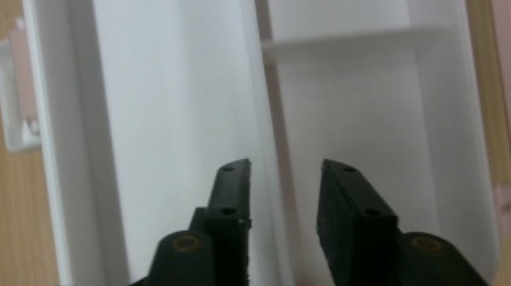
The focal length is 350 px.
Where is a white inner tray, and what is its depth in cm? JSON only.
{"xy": [163, 104], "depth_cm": 14.4}
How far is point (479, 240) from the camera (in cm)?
12.6
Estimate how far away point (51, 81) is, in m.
0.122
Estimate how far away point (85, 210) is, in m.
0.135
